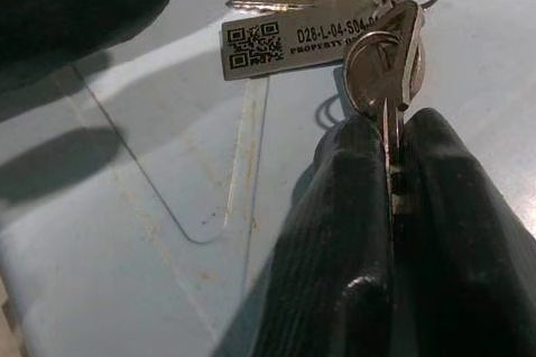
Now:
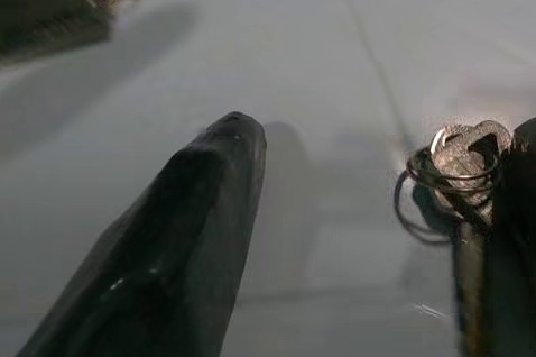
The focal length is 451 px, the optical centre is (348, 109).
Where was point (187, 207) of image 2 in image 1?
on the gripper
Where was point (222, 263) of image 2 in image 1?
on the gripper
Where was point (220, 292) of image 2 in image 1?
on the gripper
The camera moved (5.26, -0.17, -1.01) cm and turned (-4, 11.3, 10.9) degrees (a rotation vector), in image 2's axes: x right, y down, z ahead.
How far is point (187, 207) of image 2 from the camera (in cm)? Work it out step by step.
Same point in image 1: it moves with the camera, so can't triangulate
Depth by eye ~ 6.3 cm
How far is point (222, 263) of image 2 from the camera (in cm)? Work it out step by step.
Same point in image 1: it moves with the camera, so can't triangulate
Depth by eye ~ 7.1 cm
